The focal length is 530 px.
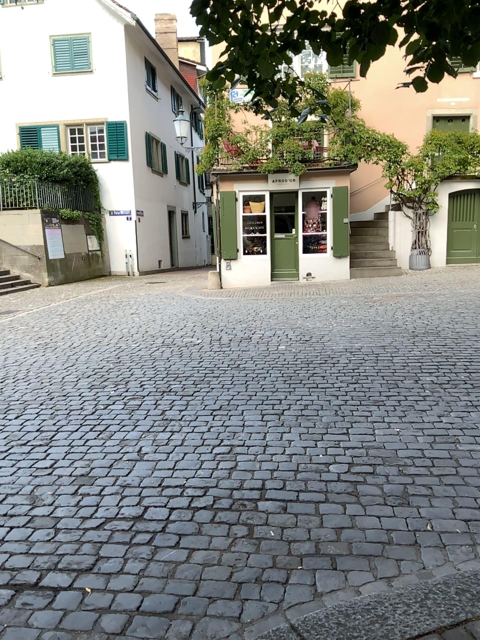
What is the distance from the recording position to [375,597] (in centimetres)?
214

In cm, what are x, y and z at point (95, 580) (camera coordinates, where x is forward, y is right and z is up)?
(246, -68, -121)

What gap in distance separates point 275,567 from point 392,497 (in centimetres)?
95

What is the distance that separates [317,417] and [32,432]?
232 centimetres

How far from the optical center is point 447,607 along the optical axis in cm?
205

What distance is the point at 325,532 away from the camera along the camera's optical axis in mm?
2768

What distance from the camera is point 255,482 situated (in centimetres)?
334

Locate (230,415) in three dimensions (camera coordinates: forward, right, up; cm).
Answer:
(451, -9, -82)

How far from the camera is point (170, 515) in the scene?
2986 millimetres

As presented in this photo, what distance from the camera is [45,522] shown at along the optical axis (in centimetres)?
297

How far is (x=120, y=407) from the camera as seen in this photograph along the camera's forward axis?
15.7 ft

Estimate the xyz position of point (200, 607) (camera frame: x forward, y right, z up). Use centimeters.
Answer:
(225, -17, -122)

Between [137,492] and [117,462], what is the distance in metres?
0.49

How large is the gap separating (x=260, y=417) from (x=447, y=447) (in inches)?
58.0

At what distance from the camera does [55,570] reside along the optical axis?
2547mm

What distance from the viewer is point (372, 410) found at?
446cm
